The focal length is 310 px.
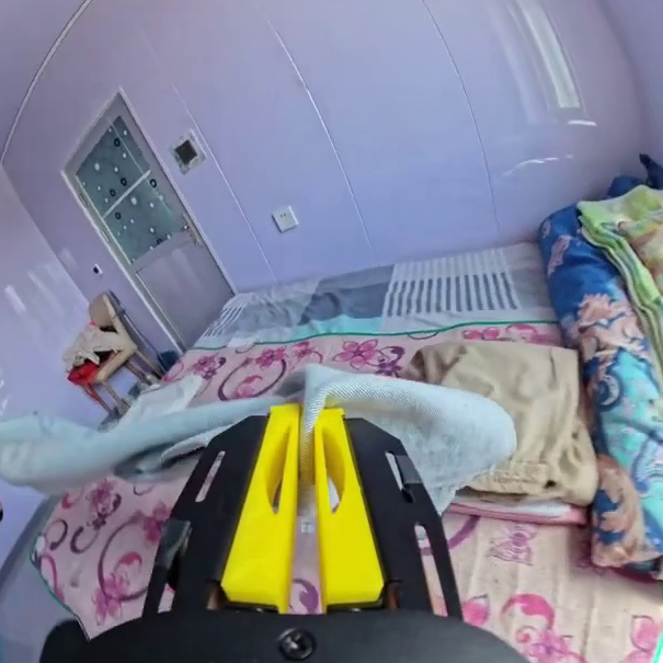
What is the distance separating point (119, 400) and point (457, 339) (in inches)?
102.06

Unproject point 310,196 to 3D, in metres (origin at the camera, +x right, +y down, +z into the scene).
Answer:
(-0.087, -0.630, 1.395)

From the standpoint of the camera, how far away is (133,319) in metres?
2.324

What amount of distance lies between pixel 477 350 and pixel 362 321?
52.0cm

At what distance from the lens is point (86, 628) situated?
342 millimetres

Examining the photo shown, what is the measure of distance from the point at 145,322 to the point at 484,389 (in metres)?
2.552

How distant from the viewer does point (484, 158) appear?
1.063 m

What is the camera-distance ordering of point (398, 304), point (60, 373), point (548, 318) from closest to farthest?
point (548, 318)
point (398, 304)
point (60, 373)

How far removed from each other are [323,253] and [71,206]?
2013 mm

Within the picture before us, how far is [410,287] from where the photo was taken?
3.878 ft

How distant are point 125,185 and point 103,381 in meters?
1.522

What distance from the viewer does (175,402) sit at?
3.274 ft

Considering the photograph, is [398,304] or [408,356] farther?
[398,304]

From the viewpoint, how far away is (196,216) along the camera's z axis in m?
1.638

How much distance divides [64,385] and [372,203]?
2810 millimetres

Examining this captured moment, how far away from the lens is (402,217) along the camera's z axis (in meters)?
1.315

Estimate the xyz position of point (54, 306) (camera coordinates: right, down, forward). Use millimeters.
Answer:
(-2446, -392, 2105)

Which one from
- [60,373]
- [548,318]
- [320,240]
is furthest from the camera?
[60,373]

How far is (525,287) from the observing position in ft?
3.093

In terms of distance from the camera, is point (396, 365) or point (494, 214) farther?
point (494, 214)

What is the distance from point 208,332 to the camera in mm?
1509

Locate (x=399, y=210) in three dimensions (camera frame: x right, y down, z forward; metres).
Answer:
(0.293, -0.529, 1.306)

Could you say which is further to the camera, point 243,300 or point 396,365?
point 243,300
